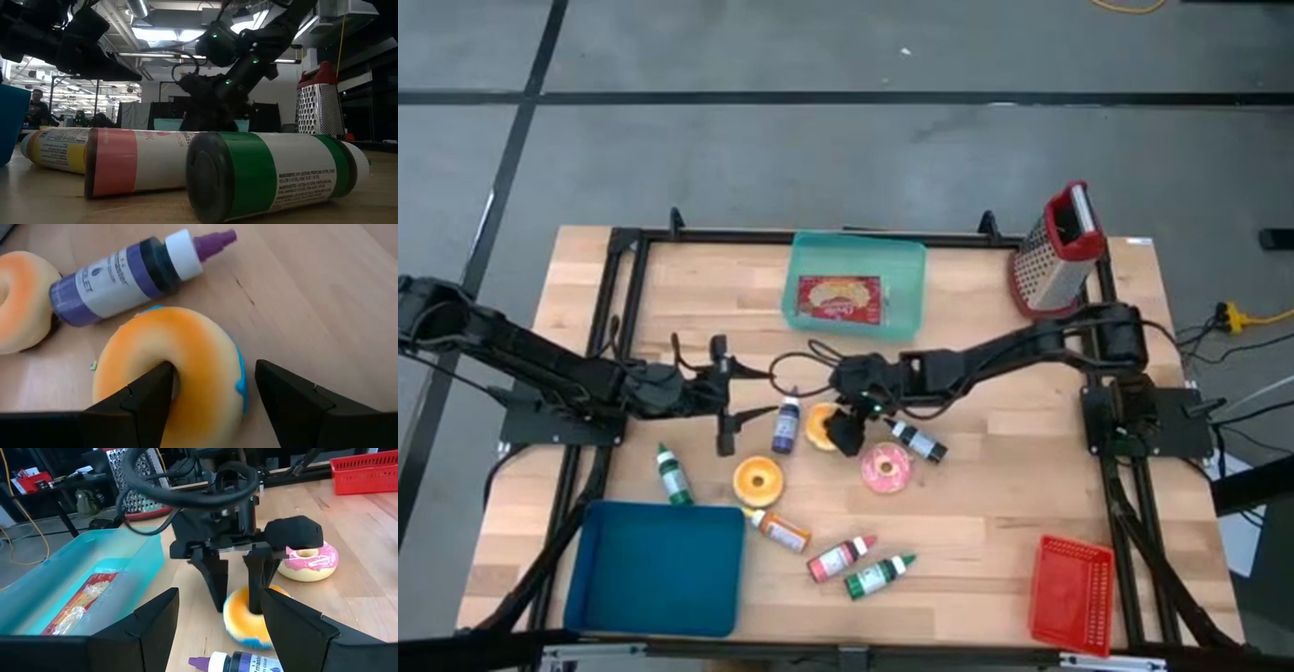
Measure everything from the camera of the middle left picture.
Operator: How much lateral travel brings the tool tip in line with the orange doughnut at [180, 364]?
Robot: 19 millimetres to the left
